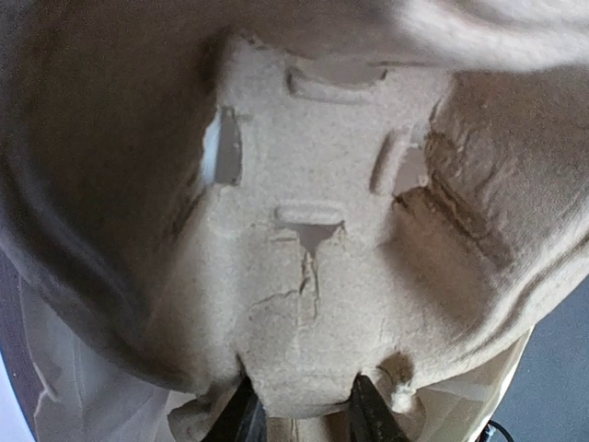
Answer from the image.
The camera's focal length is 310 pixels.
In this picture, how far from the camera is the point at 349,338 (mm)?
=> 78 mm
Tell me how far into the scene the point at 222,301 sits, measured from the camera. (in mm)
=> 79 mm
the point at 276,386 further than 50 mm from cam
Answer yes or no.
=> yes
